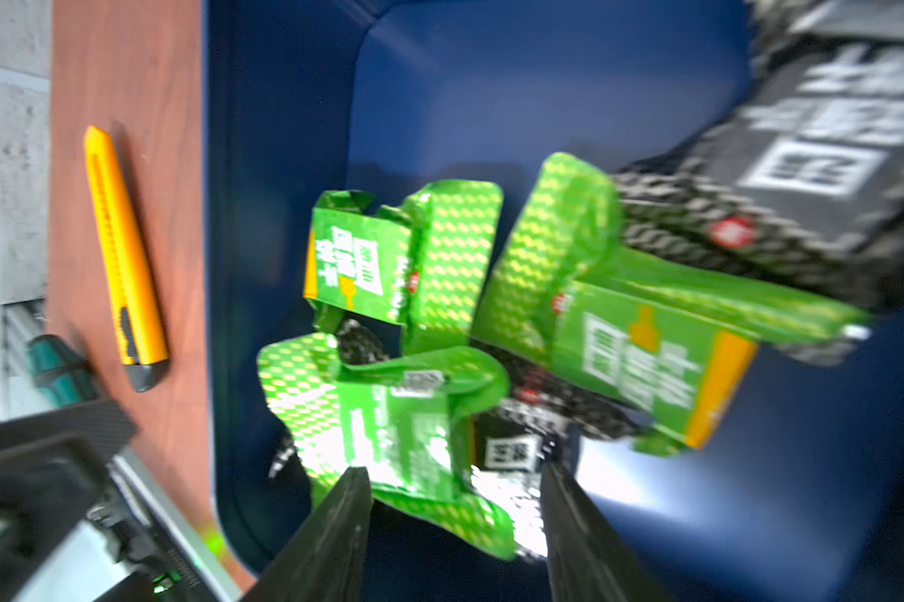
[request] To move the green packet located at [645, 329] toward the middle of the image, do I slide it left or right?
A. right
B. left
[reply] B.
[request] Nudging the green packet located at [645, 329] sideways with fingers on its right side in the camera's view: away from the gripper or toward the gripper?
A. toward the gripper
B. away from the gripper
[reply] A.
